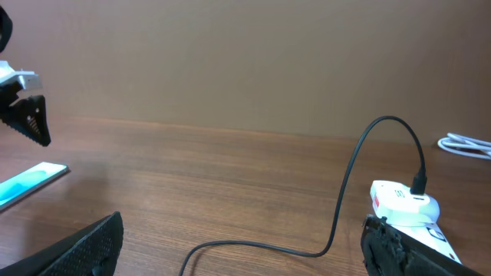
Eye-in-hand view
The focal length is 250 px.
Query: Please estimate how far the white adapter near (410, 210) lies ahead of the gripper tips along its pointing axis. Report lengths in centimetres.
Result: 16.5 cm
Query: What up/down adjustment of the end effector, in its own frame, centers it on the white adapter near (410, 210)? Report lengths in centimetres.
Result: 13.4 cm down
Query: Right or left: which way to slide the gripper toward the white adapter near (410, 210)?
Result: right
